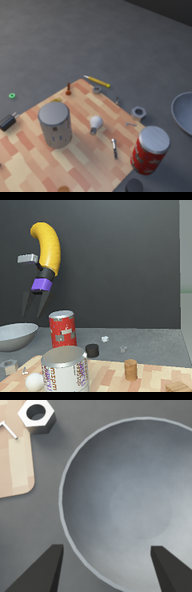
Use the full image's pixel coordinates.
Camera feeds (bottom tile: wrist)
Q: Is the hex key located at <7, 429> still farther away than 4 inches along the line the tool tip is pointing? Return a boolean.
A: True
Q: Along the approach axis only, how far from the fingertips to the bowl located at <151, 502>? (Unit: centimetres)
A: 9.9 centimetres.
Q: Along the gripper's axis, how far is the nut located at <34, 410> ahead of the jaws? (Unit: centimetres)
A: 16.6 centimetres.
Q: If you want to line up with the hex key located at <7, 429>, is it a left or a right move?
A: Left.
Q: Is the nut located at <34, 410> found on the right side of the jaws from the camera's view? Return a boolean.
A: False
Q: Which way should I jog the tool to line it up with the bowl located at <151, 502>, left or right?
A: Right.
